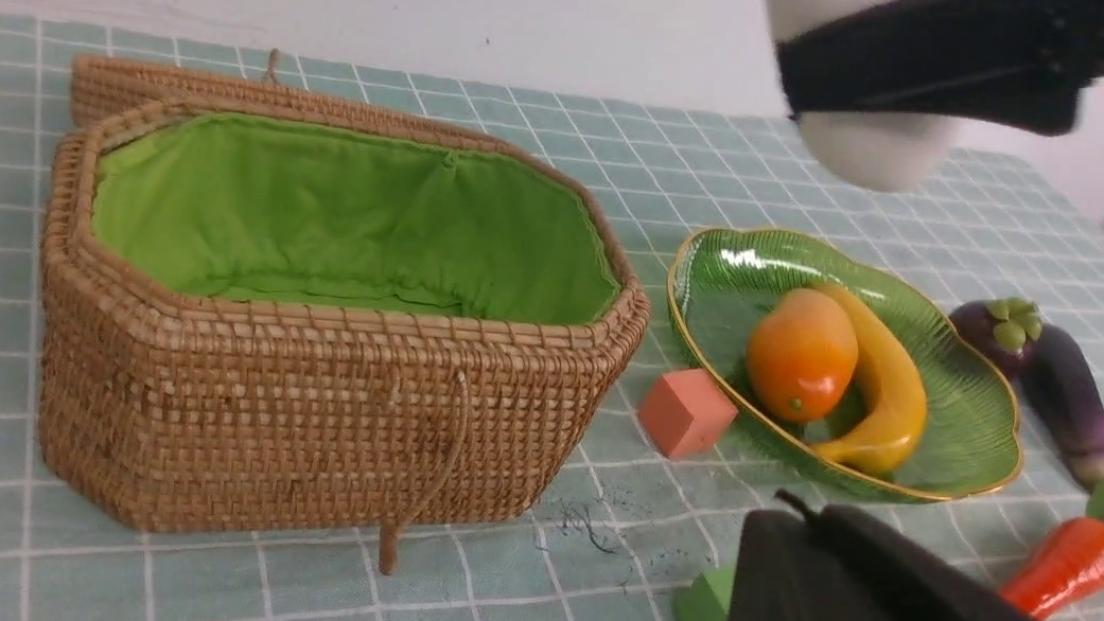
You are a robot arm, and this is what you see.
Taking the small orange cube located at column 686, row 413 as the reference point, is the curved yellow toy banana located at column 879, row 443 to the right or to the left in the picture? right
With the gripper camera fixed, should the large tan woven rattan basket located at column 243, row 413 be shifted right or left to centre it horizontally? right
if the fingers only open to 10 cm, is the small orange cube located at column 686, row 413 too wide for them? nope
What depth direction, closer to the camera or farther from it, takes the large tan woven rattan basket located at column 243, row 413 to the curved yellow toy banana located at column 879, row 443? farther
